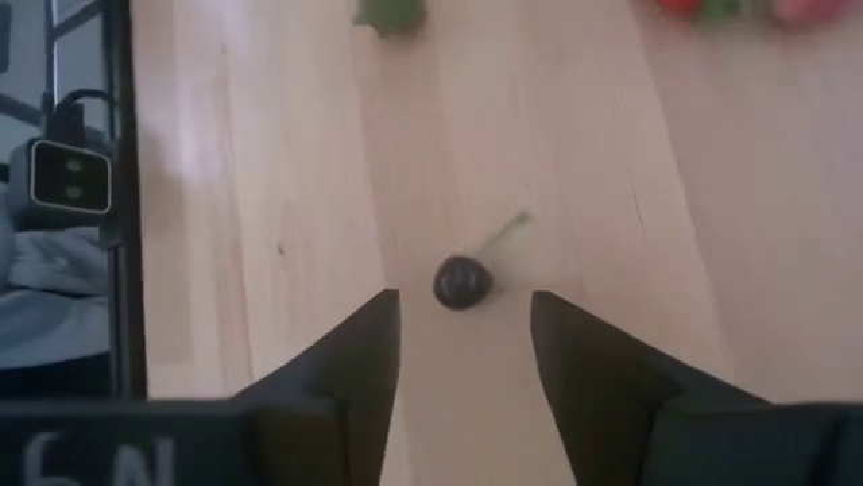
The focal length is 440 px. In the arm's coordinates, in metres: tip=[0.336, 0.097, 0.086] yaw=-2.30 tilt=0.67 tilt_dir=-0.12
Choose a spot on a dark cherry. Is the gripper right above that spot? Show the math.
Dark cherry: pixel (460, 282)
Where the gripper would land: (541, 318)
Offset right in the picture ≈ -0.030 m
Offset up in the picture ≈ 0.014 m
Picture right, in the arm's axes = (cos(yaw), sin(yaw)) = (cos(-2.30), sin(-2.30)) = (-0.666, -0.746)
Picture up, in the arm's axes = (-sin(yaw), cos(yaw)) = (0.746, -0.666)
Move = offset right × picture right + offset up × picture up = -0.030 × (-0.666, -0.746) + 0.014 × (0.746, -0.666) = (0.030, 0.013) m
Goal = tip + move = (0.336, 0.097) + (0.030, 0.013) = (0.366, 0.110) m
Length of the move = √(0.030² + 0.013²) = 0.033 m
Lined up (within 0.02 m)? 0.033 ≥ 0.02, so no
